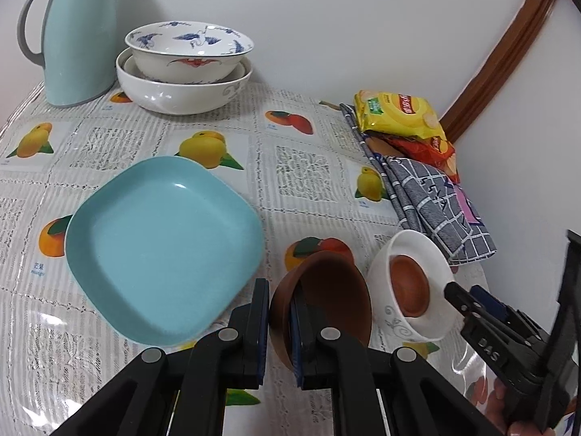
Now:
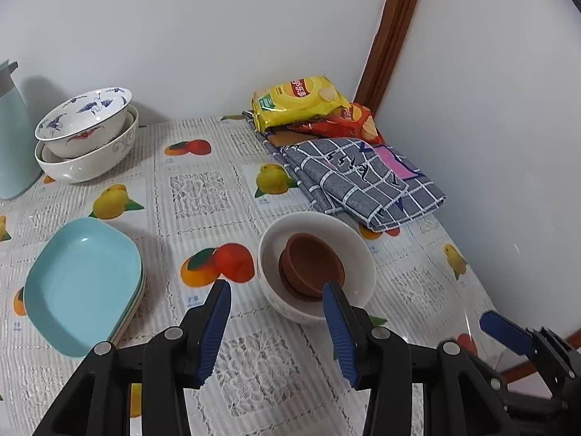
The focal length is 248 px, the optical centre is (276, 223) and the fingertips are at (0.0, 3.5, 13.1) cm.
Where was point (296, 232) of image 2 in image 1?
[403, 253]
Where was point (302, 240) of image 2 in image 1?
[403, 262]
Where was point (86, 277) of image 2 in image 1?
[166, 232]
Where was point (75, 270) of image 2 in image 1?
[150, 218]
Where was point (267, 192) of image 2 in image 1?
[365, 195]
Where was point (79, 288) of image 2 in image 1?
[152, 243]
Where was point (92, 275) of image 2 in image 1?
[175, 230]
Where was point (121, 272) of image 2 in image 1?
[225, 237]
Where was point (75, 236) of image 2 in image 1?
[162, 175]
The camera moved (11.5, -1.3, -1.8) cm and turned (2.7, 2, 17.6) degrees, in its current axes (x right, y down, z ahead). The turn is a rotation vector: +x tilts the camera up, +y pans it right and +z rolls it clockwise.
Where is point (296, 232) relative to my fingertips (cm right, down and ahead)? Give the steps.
Match in image 1: (403, 253)
Lens distortion: too large to triangulate
Estimated depth ≈ 27.0 cm
Right of the camera = (x - centre x) · depth / focal length = (296 - 276) · 27.0 / 248 = 2.2 cm
Down from the camera = (y - centre y) · depth / focal length = (232 - 223) · 27.0 / 248 = 1.0 cm
From the fingertips = (right, down, depth) - fingertips = (2.2, 1.0, 27.0) - (0.0, 3.5, 13.1) = (2.2, -2.5, 13.9) cm
Would the fingertips close on that exact spot? no
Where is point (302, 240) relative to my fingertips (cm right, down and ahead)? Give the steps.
Match in image 1: (403, 262)
Lens distortion: too large to triangulate
Estimated depth ≈ 25.5 cm
Right of the camera = (x - centre x) · depth / focal length = (302 - 276) · 25.5 / 248 = 2.7 cm
Down from the camera = (y - centre y) · depth / focal length = (240 - 223) · 25.5 / 248 = 1.7 cm
From the fingertips = (right, down, depth) - fingertips = (2.7, 1.7, 25.5) - (0.0, 3.5, 13.1) = (2.7, -1.8, 12.4) cm
Would the fingertips close on that exact spot? no
